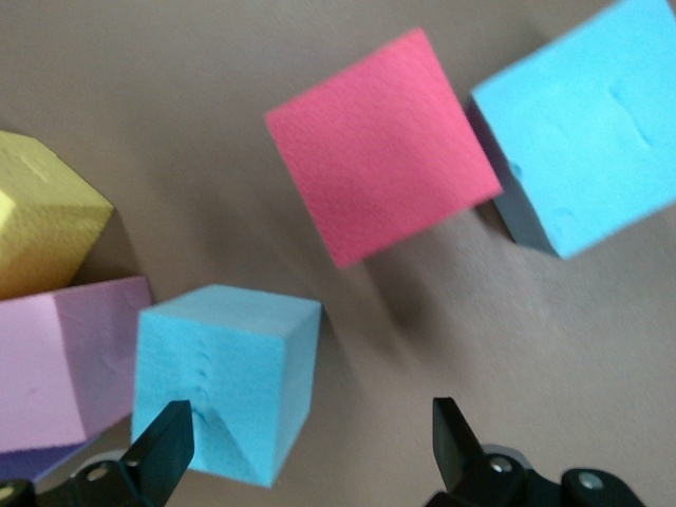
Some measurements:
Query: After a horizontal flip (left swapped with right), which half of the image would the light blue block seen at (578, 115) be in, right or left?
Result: left
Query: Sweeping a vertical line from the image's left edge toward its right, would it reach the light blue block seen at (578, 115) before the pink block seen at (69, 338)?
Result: no
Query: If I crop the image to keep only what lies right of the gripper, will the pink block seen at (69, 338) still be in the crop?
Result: no
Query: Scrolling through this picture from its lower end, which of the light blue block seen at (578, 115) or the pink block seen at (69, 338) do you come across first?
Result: the pink block
